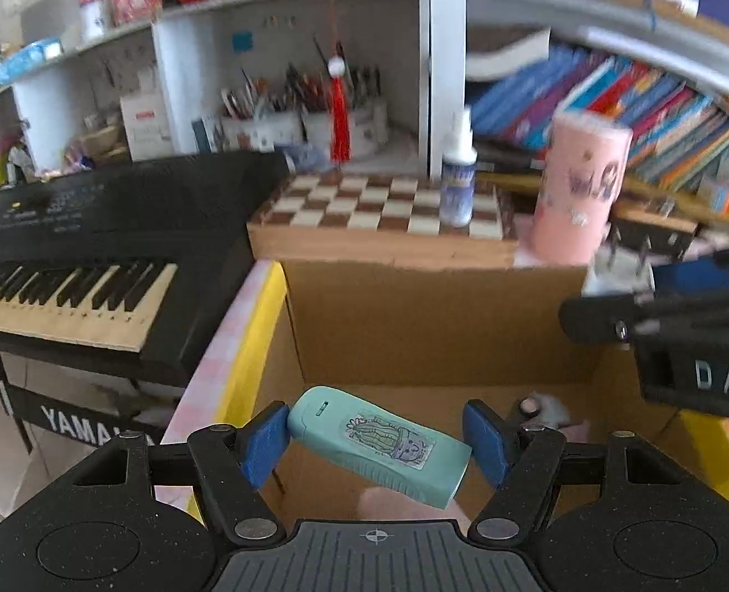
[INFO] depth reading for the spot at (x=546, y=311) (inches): 9.8
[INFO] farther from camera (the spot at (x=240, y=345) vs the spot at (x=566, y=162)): spot at (x=566, y=162)
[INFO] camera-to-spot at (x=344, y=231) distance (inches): 16.2
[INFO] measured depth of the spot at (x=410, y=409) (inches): 11.5
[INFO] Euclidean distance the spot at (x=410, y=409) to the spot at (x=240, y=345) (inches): 5.9
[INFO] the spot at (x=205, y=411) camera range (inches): 11.8
